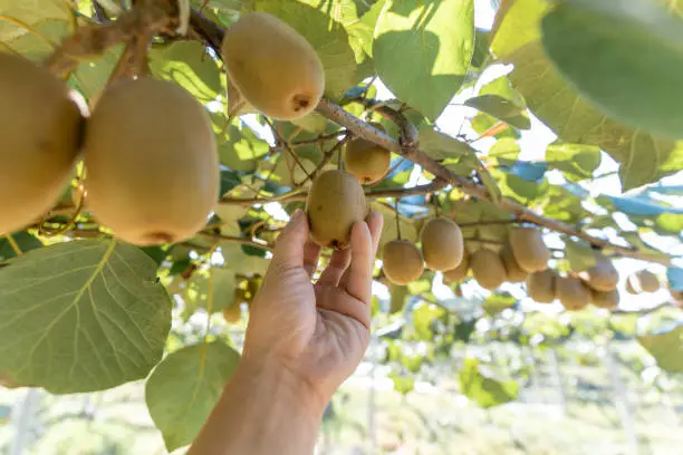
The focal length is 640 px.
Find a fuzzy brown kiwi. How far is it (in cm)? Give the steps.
Position in the image: (151, 162)
Edge pixels: (140, 79), (162, 242)
Size in the image = sqrt((162 - 140)^2 + (242 - 79)^2) = 164 px
Actual size ≈ 6.7 cm
Distance = focal length * actual size / size in the image = 640 * 6.7 / 164 = 26.1 cm
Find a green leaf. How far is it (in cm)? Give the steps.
Position in the image: (189, 389)
Edge pixels: (162, 433), (219, 341)
Size in the image = sqrt((219 - 162)^2 + (433 - 341)^2) = 108 px
Actual size ≈ 9.3 cm
Distance = focal length * actual size / size in the image = 640 * 9.3 / 108 = 55.1 cm
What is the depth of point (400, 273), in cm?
62.0
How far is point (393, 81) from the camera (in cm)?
38.0
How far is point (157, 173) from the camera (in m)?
0.26
